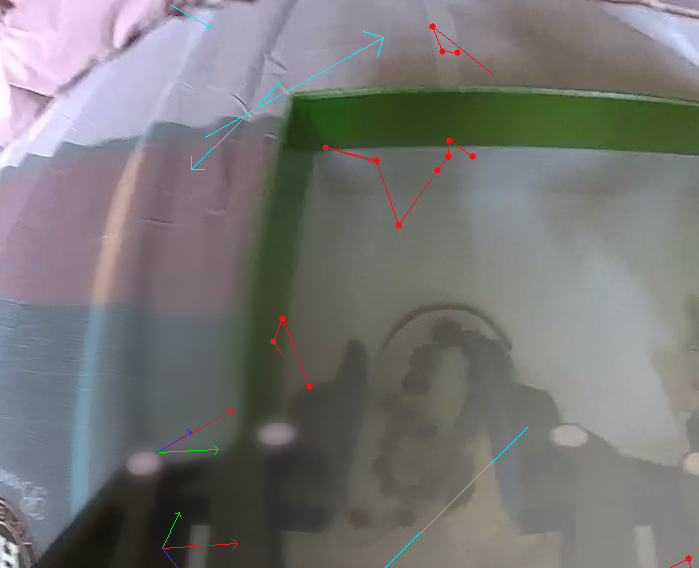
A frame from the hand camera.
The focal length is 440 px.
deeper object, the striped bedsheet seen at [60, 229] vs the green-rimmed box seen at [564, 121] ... the striped bedsheet
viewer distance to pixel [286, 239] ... 15.9 centimetres
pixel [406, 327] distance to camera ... 18.9 centimetres
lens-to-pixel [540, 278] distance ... 18.6 centimetres
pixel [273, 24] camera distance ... 29.3 centimetres
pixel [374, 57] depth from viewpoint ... 26.0 centimetres
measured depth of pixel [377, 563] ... 15.6 centimetres
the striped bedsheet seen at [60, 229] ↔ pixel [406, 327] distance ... 23.7 centimetres
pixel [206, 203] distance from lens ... 23.5 centimetres
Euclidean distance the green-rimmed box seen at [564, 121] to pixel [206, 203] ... 18.5 centimetres
